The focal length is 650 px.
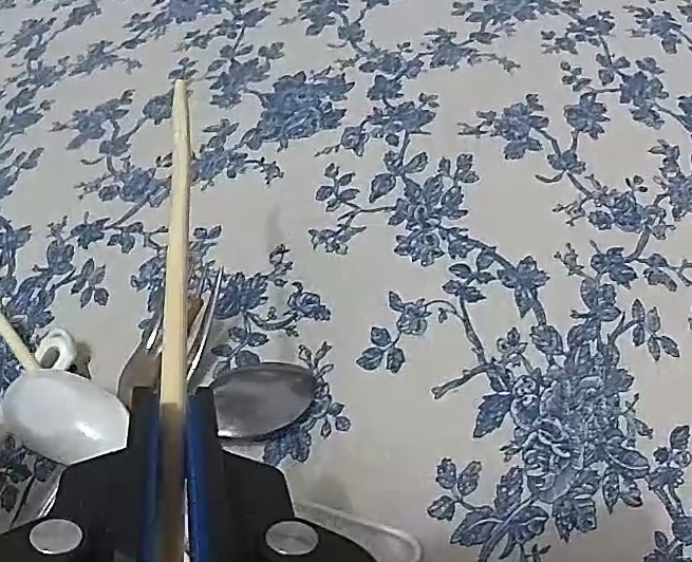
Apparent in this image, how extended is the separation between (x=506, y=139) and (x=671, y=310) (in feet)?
0.384

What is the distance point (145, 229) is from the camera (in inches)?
11.18

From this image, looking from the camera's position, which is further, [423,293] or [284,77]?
[284,77]

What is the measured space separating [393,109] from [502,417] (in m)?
0.177

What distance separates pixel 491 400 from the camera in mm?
220

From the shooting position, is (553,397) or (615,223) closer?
(553,397)

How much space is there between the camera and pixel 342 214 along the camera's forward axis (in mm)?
281

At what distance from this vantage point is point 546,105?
32.4 cm

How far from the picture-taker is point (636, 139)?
0.303 m

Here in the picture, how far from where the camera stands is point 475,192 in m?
0.286

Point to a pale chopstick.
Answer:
(174,276)

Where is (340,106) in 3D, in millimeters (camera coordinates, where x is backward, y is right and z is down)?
(-333, -1, -90)

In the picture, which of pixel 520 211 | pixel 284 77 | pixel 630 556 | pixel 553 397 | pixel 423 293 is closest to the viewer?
pixel 630 556

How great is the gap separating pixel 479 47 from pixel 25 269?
0.279 m

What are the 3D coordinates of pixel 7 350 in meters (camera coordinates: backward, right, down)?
(-0.242, -0.138, 0.030)

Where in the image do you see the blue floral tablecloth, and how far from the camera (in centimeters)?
(597, 224), 26.9 centimeters

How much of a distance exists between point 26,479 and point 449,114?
0.256 metres

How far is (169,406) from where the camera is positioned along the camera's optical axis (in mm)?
121

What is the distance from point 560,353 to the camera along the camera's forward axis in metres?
0.231
